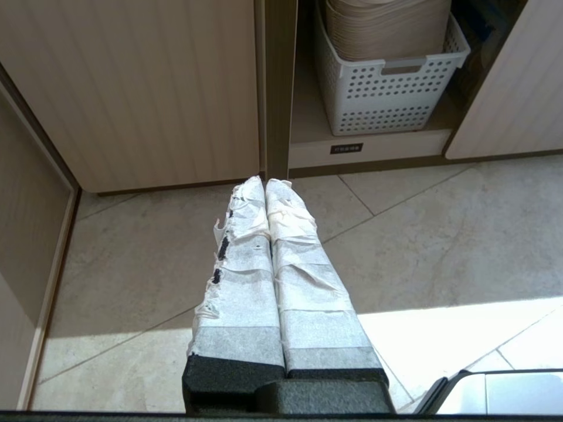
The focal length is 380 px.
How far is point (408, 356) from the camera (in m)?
0.68
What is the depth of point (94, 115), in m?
0.71
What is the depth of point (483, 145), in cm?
83.2
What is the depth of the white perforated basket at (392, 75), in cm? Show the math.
Physical span ≈ 27.4 cm
Endpoints: (317, 70), (449, 79)
Span in the image = sqrt((449 - 317)^2 + (79 - 70)^2) = 132 px
Distance = focal length * physical span / span in the image = 380 * 27.4 / 132 = 78.9 cm
